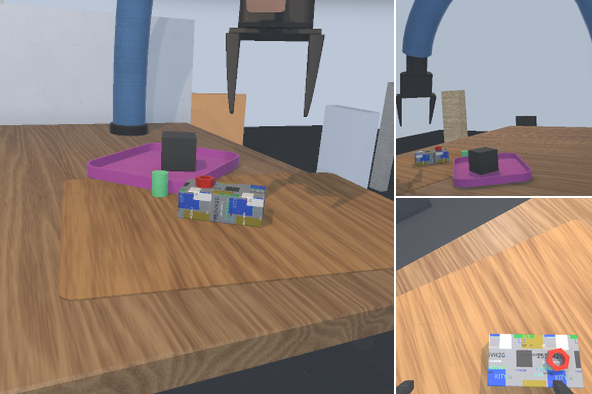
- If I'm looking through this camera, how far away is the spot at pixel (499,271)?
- 25.6 centimetres
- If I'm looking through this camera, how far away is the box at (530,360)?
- 17.9 centimetres
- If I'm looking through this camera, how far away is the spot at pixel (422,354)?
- 22.1 centimetres
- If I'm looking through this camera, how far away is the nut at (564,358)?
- 17.1 centimetres
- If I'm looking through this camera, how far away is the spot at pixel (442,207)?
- 122.0 centimetres
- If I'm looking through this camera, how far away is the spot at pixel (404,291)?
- 25.6 centimetres
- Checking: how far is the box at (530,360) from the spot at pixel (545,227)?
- 20.8 centimetres
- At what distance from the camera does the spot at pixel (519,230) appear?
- 28.3 centimetres
